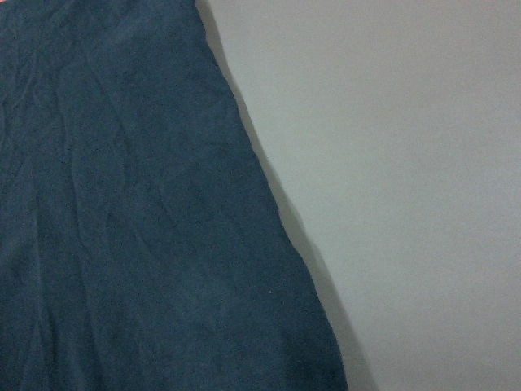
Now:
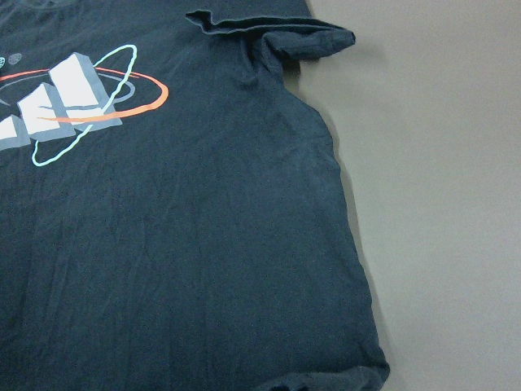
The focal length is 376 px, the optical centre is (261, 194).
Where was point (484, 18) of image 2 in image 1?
out of view
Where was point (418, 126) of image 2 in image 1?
out of view
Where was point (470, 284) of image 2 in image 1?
[330, 41]
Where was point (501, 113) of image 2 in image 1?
out of view
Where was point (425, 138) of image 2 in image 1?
out of view
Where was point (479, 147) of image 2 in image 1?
out of view
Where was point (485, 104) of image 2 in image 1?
out of view
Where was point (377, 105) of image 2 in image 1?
out of view
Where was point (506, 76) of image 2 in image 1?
out of view
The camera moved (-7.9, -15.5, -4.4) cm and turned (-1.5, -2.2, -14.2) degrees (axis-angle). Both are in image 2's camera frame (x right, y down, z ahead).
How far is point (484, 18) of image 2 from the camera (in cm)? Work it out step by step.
Match in image 1: out of view, so can't triangulate
Depth by eye: about 35.2 cm
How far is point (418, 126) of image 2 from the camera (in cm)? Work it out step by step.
Match in image 1: out of view, so can't triangulate
Depth by eye: about 32.9 cm
